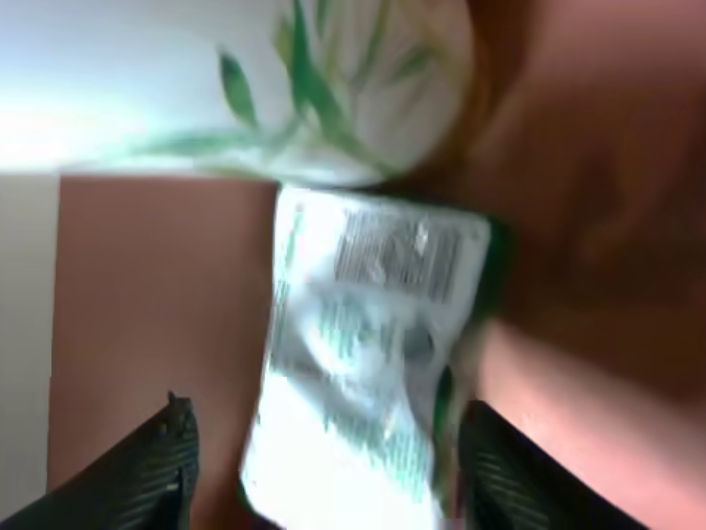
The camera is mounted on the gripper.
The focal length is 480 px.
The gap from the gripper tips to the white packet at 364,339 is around 2.5 cm.
